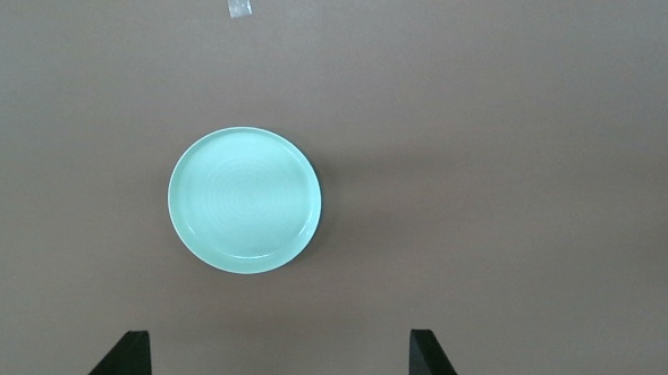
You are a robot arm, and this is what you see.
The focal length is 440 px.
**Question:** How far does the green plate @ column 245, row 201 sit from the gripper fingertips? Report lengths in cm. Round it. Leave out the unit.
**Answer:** 39

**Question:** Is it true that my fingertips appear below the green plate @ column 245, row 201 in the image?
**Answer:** yes

